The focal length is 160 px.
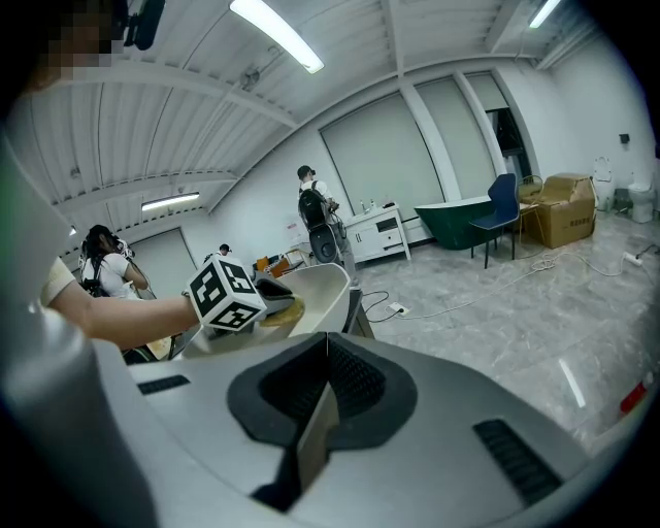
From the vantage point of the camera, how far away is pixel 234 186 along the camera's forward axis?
10.759 ft

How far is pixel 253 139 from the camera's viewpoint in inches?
87.73

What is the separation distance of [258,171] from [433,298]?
3.741 metres

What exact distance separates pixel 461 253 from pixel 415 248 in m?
0.813

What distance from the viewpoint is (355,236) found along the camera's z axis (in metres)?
2.244

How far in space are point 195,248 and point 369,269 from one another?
14.186ft

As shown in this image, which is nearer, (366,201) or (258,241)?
(366,201)

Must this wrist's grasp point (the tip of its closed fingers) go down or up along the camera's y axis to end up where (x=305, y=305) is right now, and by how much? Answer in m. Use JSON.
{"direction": "down", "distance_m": 0.049}

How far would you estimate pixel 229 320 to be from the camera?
0.589ft

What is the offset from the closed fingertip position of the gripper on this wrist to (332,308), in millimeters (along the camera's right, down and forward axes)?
(10, -3, 46)

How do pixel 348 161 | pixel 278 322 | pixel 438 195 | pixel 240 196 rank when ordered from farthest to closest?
pixel 240 196 > pixel 348 161 > pixel 438 195 > pixel 278 322

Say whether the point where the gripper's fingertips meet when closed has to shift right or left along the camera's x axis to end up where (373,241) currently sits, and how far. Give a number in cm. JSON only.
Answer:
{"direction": "right", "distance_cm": 64.5}

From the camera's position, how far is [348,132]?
2.192 meters

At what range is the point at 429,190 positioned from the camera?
210.9 centimetres

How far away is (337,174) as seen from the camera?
248.5 cm

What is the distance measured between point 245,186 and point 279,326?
3859mm

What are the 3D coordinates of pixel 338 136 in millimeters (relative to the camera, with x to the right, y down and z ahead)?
(164, -2096, 2266)

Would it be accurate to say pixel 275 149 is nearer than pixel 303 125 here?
No

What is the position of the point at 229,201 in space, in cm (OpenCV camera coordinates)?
(-258.4, -149.2, 351.4)

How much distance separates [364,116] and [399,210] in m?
1.709

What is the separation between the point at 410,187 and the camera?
2.200 metres

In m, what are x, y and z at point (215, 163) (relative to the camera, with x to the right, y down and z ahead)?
(-2.156, -1.809, 2.283)

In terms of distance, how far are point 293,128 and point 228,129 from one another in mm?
1059

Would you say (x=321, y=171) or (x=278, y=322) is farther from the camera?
(x=321, y=171)

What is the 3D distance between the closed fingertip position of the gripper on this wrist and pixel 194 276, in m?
0.186

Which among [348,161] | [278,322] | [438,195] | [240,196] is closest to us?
[278,322]

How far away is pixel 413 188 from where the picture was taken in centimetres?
219.2
